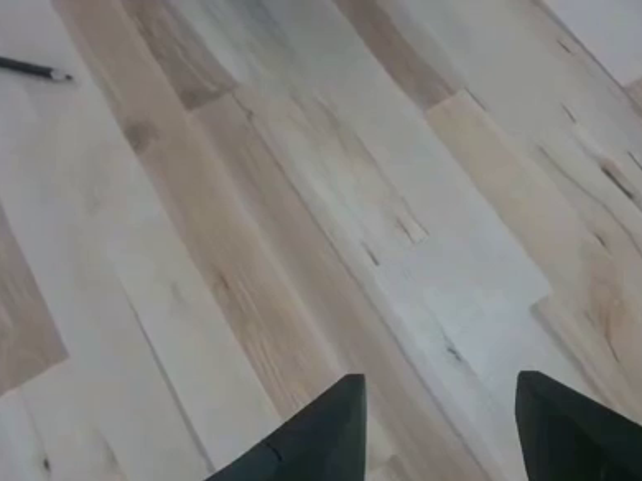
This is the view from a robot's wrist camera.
How far the fingers are from the pencil? (Unit: metres) Round it. The distance from the fingertips to the pencil is 0.40 m.
